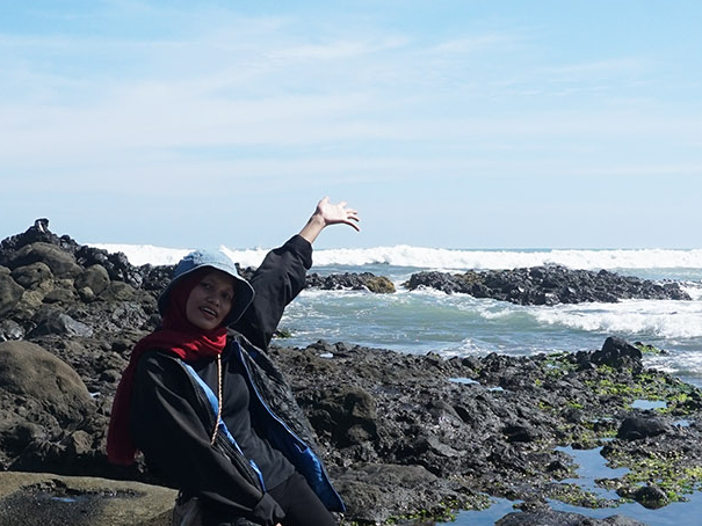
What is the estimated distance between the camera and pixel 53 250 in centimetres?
3066

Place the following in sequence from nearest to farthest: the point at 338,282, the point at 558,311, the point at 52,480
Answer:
the point at 52,480
the point at 558,311
the point at 338,282

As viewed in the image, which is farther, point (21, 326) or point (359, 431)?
point (21, 326)

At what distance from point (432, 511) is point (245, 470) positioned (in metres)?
5.19

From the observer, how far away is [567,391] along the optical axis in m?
16.9

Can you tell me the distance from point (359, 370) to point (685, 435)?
6184 mm

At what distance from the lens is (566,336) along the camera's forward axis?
2825cm

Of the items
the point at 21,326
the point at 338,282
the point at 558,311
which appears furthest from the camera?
the point at 338,282

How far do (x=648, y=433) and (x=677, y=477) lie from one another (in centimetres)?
184

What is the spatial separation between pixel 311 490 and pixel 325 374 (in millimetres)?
12092

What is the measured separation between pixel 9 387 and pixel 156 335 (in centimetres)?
807

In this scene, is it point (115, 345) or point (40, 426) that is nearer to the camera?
point (40, 426)

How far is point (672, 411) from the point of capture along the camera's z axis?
49.4 feet

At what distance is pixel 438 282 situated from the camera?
48.8 metres

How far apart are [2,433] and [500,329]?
20661 millimetres

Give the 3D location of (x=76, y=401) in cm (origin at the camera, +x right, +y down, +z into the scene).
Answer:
(-306, 155, 1229)

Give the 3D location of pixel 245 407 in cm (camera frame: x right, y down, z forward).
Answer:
(-47, 64, 492)

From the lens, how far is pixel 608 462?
11.8m

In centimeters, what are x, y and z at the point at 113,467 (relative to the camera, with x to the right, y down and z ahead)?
(-204, 176, 946)

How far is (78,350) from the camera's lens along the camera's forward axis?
18.0 m

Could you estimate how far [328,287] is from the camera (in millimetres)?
46246

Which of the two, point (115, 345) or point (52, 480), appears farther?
point (115, 345)

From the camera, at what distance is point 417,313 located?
35458mm
